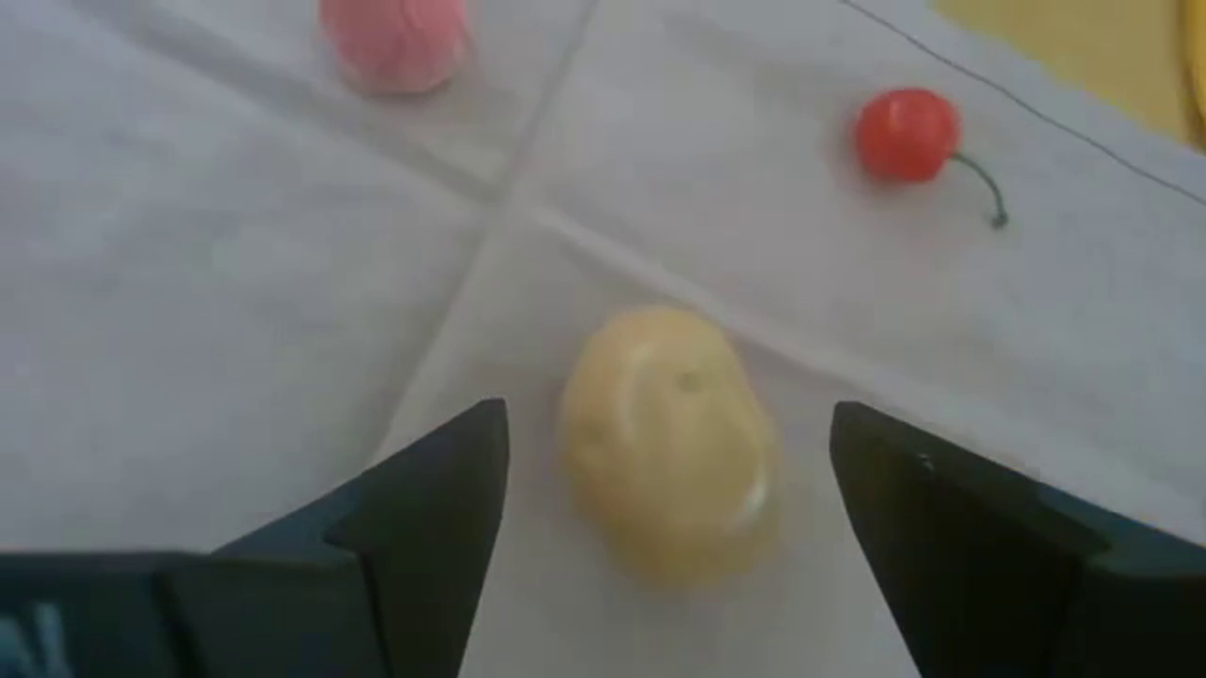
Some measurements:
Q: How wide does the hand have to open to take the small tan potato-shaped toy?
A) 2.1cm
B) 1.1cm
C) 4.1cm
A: C)
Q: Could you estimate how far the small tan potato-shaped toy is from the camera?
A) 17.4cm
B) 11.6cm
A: B)
